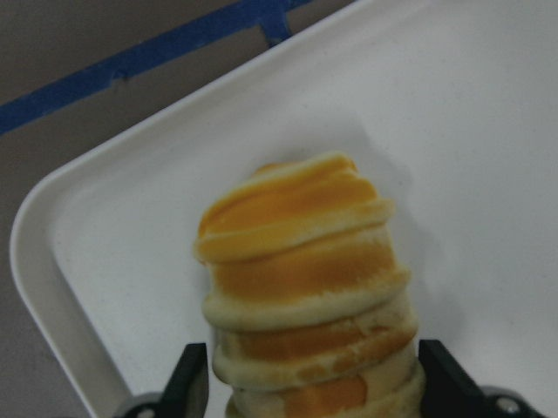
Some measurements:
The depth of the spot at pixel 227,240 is 0.116 metres.
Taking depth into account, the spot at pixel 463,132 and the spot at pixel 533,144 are 0.026 metres apart.
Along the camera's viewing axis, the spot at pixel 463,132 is 0.146 metres out.
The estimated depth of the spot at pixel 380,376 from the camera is 0.112 metres.
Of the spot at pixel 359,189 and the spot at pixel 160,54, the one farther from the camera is the spot at pixel 160,54.
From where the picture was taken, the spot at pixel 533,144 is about 0.146 metres away.
